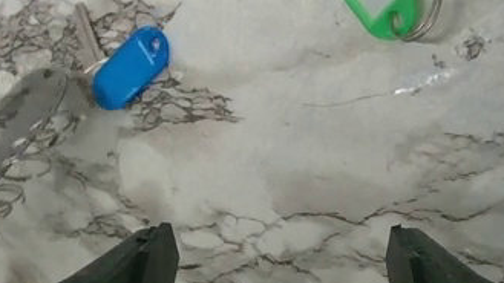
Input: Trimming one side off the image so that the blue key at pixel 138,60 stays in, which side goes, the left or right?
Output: right
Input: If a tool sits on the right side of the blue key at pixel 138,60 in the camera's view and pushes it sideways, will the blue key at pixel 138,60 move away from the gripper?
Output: yes
